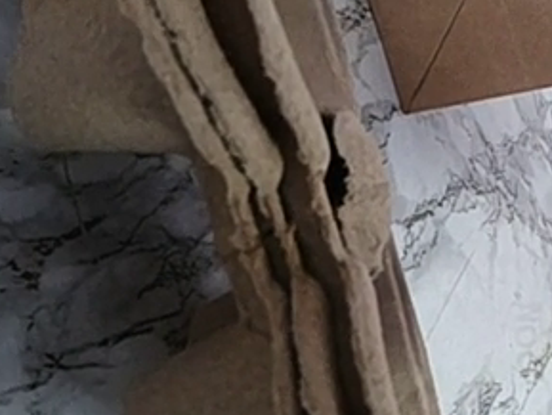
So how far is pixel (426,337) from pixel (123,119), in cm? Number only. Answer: 21.0
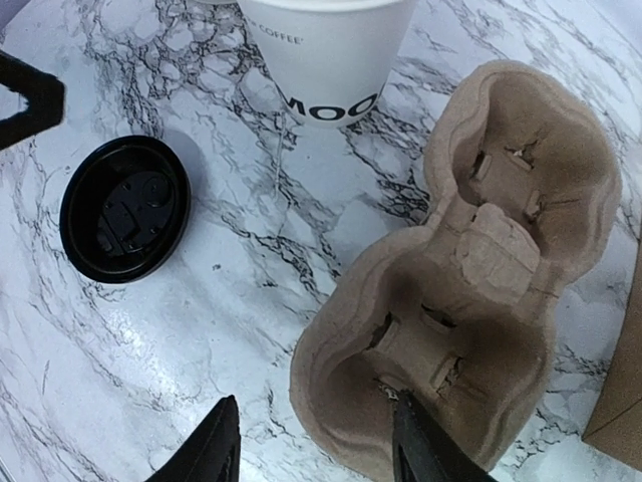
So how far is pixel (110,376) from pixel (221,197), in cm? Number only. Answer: 13.4
